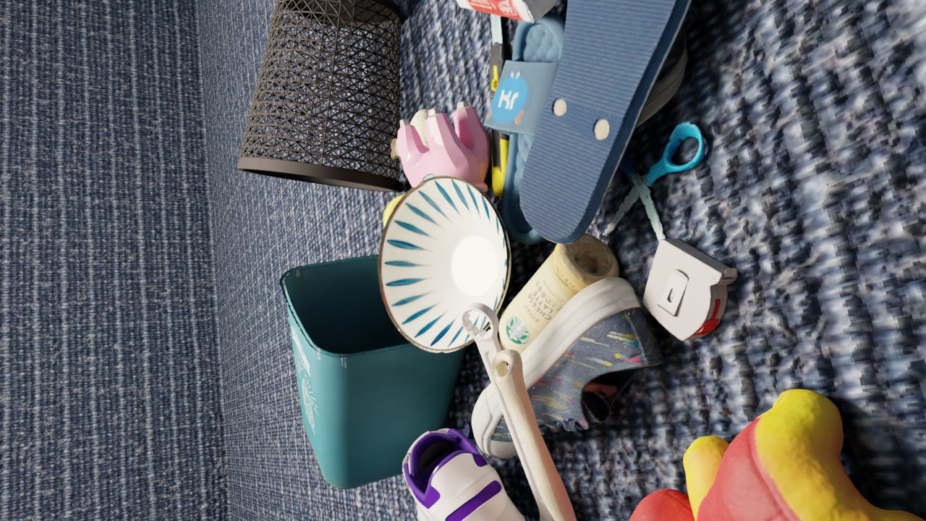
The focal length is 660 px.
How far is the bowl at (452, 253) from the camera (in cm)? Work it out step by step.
Opposite edges: (444, 176), (444, 353)
True size across the line of sight ≈ 18.3 cm
Apparent size = 353 − 176 = 177 px
Depth = focal length × true size ÷ apparent size = 660 × 18.3 ÷ 177 = 68.2 cm
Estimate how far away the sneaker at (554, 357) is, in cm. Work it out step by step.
Opposite edges: (637, 298), (484, 454)
True size across the line of sight ≈ 18.5 cm
Apparent size = √((637 − 484)² + (454 − 298)²) = 219 px
Depth = focal length × true size ÷ apparent size = 660 × 18.5 ÷ 219 = 55.8 cm
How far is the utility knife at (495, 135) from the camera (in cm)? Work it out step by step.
Opposite edges: (499, 15), (499, 197)
True size across the line of sight ≈ 18.8 cm
Apparent size = 197 − 15 = 182 px
Depth = focal length × true size ÷ apparent size = 660 × 18.8 ÷ 182 = 68.2 cm
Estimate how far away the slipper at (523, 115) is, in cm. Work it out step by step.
Opposite edges: (546, 14), (523, 243)
True size across the line of sight ≈ 21.0 cm
Apparent size = √((546 − 523)² + (243 − 14)²) = 230 px
Depth = focal length × true size ÷ apparent size = 660 × 21.0 ÷ 230 = 60.3 cm
